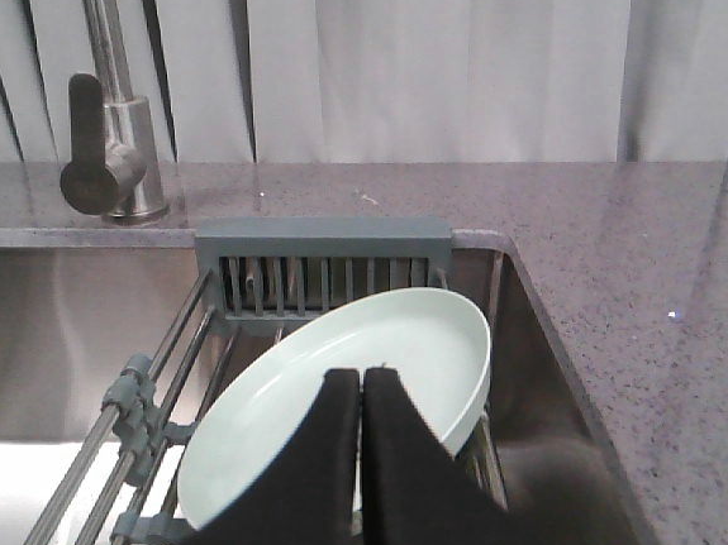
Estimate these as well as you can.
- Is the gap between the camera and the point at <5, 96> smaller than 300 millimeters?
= No
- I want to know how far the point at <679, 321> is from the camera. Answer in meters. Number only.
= 0.355
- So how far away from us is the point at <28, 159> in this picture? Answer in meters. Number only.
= 0.654
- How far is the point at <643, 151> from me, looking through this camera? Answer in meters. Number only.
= 0.629
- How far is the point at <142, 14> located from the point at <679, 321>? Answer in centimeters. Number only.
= 52.2
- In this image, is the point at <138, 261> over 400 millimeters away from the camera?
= Yes
